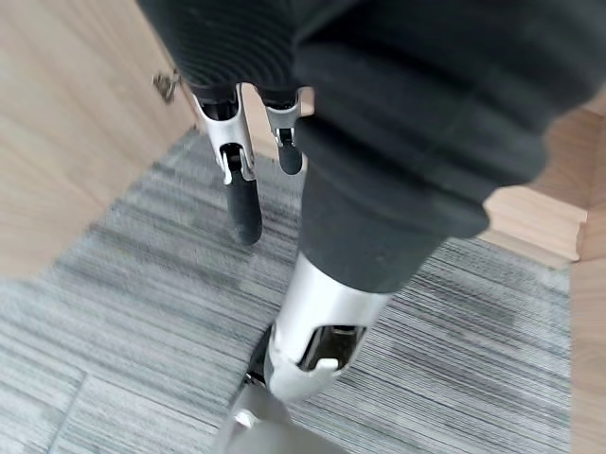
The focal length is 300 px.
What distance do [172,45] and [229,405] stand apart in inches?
22.80

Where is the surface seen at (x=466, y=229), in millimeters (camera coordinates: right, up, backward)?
(45, 4, -86)

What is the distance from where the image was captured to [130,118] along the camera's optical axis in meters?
0.474

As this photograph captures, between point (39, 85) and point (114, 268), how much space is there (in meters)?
0.331

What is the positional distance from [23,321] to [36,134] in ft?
1.218

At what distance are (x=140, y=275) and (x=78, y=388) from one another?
0.711 ft

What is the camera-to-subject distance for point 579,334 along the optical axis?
20.93 inches

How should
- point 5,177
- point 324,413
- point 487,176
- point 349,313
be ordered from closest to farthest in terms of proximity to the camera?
point 487,176, point 349,313, point 5,177, point 324,413

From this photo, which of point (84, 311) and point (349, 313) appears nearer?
point (349, 313)

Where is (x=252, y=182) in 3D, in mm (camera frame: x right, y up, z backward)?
(-26, 28, -135)

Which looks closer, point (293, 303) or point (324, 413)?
point (293, 303)

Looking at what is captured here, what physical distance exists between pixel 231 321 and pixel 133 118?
0.382 meters

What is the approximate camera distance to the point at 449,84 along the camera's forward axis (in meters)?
0.055

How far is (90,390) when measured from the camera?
525mm

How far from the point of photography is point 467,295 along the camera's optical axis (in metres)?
0.599

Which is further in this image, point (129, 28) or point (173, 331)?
point (173, 331)

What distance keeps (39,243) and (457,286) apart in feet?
2.472

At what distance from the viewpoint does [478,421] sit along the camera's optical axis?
55.0 cm

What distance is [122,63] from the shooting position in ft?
1.327

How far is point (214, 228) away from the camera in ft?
1.964

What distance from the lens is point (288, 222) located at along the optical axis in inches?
24.06

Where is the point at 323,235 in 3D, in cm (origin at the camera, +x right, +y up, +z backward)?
(0.4, 0.3, -9.6)

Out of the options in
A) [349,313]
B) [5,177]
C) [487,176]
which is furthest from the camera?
[5,177]
